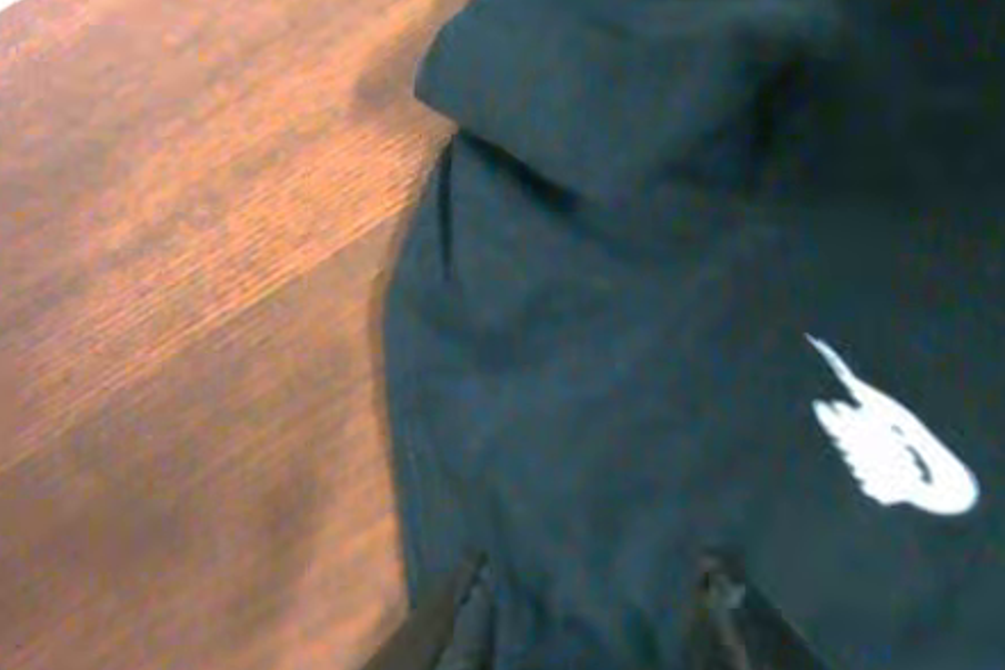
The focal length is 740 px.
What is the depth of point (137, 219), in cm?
22.6
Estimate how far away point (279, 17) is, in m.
0.235
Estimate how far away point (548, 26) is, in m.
0.223
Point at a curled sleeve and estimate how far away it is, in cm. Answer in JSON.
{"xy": [600, 53], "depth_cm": 21.9}
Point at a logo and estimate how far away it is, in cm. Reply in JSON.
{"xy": [889, 452], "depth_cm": 18.7}
